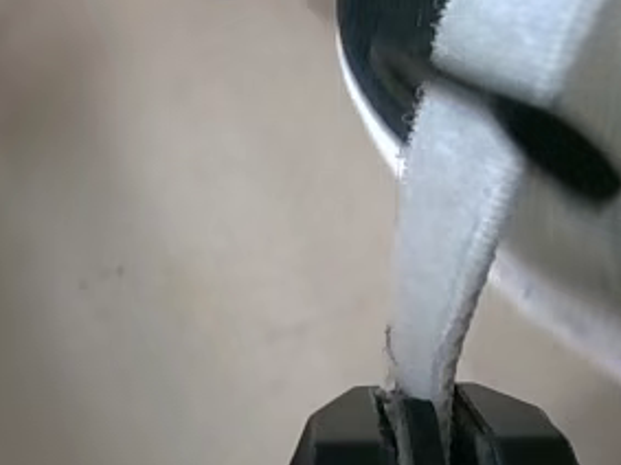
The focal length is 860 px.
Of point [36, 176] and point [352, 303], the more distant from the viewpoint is point [36, 176].
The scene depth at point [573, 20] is 0.068 m.
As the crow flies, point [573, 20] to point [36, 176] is 0.147 m.
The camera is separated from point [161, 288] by 0.154 m.
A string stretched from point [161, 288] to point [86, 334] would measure 0.018 m.
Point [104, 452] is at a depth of 0.144 m.
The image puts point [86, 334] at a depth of 0.160 m.
